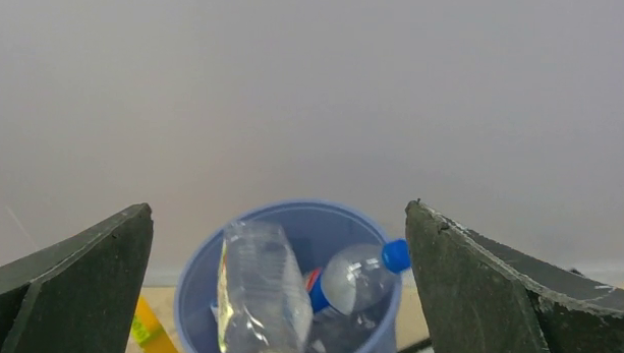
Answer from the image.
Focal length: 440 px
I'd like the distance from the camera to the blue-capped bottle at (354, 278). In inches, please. Looks like 18.7 in.
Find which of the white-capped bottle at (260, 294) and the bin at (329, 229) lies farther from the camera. The bin is further.
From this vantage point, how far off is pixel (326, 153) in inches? Depth: 25.8 in.
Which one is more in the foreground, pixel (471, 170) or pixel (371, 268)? Going with pixel (371, 268).
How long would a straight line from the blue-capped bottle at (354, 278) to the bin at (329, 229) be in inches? Close to 4.4 in.
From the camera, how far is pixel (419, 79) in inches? Roughly 22.4 in.
